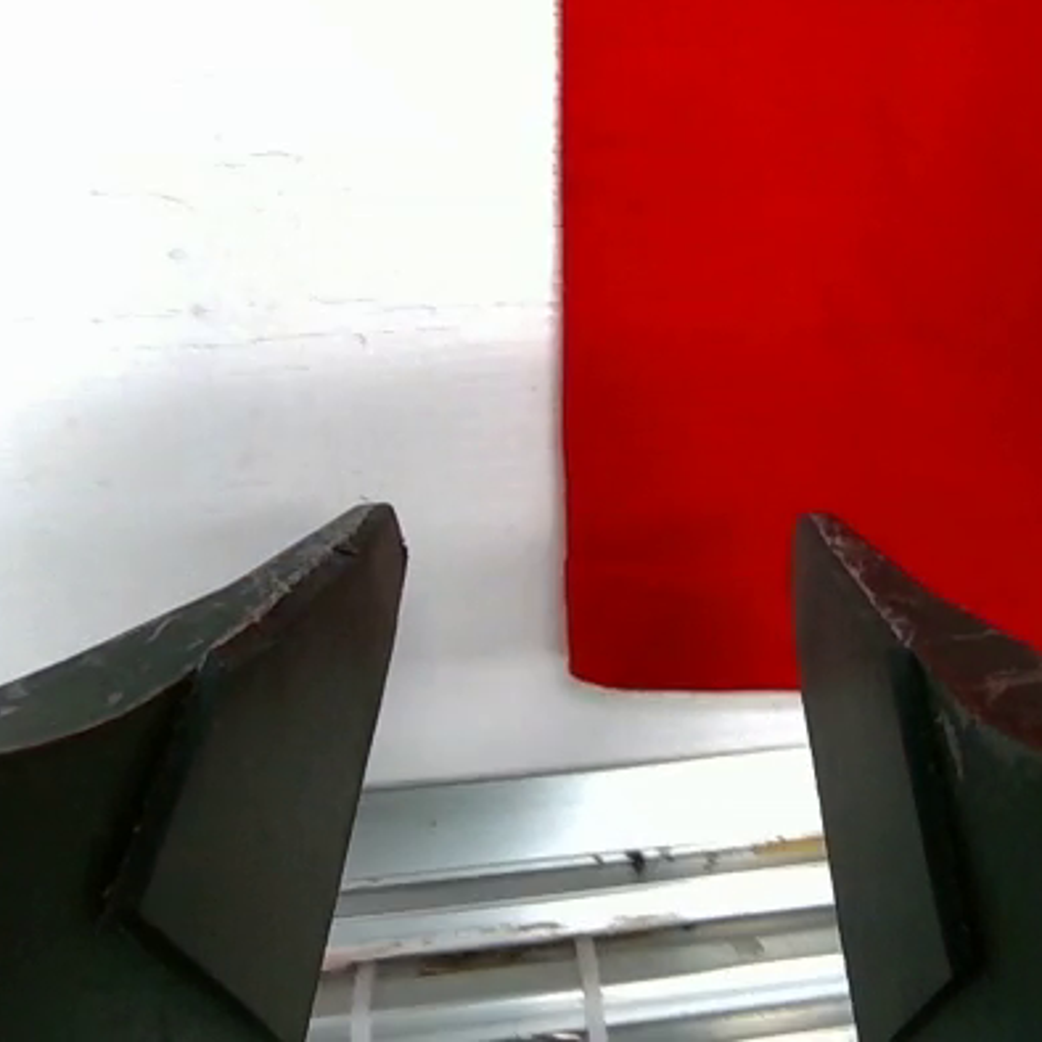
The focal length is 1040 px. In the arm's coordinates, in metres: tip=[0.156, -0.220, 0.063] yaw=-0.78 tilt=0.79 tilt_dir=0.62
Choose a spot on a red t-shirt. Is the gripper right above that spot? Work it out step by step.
Red t-shirt: at (1019, 223)
Spot straight below the gripper: (557, 477)
Offset right in the image ≈ 0.090 m
Offset up in the image ≈ 0.048 m
Image right, in the arm's axes = (cos(yaw), sin(yaw)) = (cos(-0.78), sin(-0.78)) = (0.711, -0.703)
Image up, in the arm's axes = (-sin(yaw), cos(yaw)) = (0.703, 0.711)
Move = offset right * image right + offset up * image up = 0.090 * (0.711, -0.703) + 0.048 * (0.703, 0.711) = (0.098, -0.029) m
New position = tip + move = (0.156, -0.220) + (0.098, -0.029) = (0.254, -0.249) m
Length of the move = sqrt(0.098^2 + (-0.029)^2) = 0.102 m
Lined up (within 0.02 m)? 0.102 >= 0.02, so no
